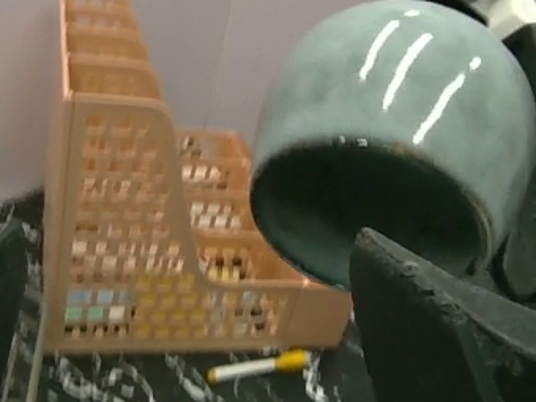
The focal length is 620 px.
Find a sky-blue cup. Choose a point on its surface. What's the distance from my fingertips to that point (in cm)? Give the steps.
Where the fingertips would meet: at (184, 242), depth ~ 14.9 cm
Sky-blue cup: at (398, 131), depth ~ 17.8 cm
Forward = object depth - fingertip depth = 17.8 - 14.9 = 2.9 cm
Right of the fingertips ~ 6.1 cm
Down from the fingertips ~ -2.8 cm
Total distance = sqrt(forward**2 + right**2 + down**2) = sqrt(2.9**2 + 6.1**2 + (-2.8)**2) = 7.3 cm
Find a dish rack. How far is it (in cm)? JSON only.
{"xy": [160, 262], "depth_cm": 57.2}
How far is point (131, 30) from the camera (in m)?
0.73
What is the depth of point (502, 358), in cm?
7.7
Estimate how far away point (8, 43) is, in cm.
73.8
